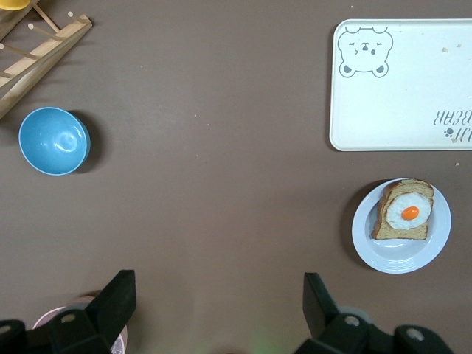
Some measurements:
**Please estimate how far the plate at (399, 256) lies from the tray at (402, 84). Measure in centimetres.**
38.1

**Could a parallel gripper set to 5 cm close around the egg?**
No.

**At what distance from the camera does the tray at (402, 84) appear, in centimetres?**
60.6

